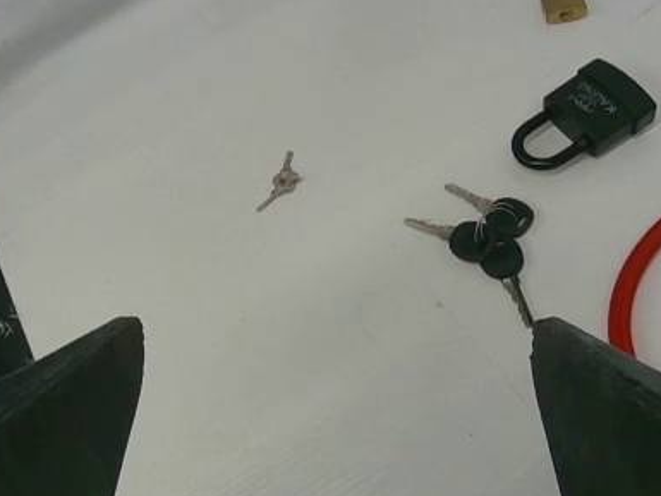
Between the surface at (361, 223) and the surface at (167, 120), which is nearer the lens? surface at (361, 223)
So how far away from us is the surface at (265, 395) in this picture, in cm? 40.2
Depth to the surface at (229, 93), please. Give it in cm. 54.1
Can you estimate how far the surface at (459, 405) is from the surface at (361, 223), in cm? 13.9
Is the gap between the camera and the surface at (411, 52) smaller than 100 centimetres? yes
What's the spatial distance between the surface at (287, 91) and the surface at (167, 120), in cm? 10.0
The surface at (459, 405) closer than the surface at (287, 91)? yes
